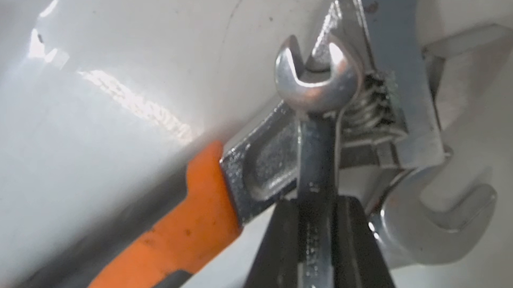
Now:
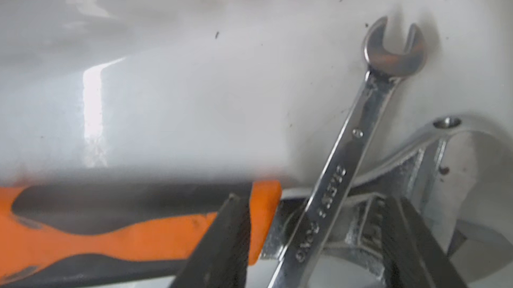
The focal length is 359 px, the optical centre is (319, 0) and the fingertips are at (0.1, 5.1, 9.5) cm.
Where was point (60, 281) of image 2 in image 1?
out of view
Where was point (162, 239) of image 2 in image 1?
[128, 277]
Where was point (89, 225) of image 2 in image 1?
out of view
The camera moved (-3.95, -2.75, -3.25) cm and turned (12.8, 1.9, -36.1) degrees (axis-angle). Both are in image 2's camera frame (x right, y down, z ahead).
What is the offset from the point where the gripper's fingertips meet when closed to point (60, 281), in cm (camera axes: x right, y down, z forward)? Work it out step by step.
Same point in image 1: out of view, so can't triangulate
Estimated depth ≈ 10.5 cm
Right of the camera ≈ -7.6 cm
Down from the camera ≈ 7.7 cm
Offset = (right, down, depth) − fingertips = (-7.6, 7.7, 10.5) − (0.1, 5.1, 9.5) = (-7.7, 2.6, 1.0) cm
Between the fingers? no
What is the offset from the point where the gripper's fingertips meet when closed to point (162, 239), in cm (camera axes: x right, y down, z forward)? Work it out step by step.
Same point in image 1: (128, 277)
Lens distortion: small
Corrected for the turn = (128, 277) rotated by (-12.8, -1.9, 36.1) degrees = (-105, 213)
Parallax in x = -105 − 162 = -267 px
Pixels from centre = -105 − 319 = -424 px
Depth = (focal length × move right − pixels from centre × move ahead) ÷ parallax = (359 × (-3.95) − (-424) × (-3.25)) ÷ (-267) = (-1418.05 − 1378) ÷ (-267) = -2796.05 ÷ (-267) = 10.5 cm
Right of the camera ≈ -4.6 cm
Down from the camera ≈ 6.5 cm
Offset = (right, down, depth) − fingertips = (-4.6, 6.5, 10.5) − (0.1, 5.1, 9.5) = (-4.7, 1.4, 1.0) cm
Between the fingers? maybe
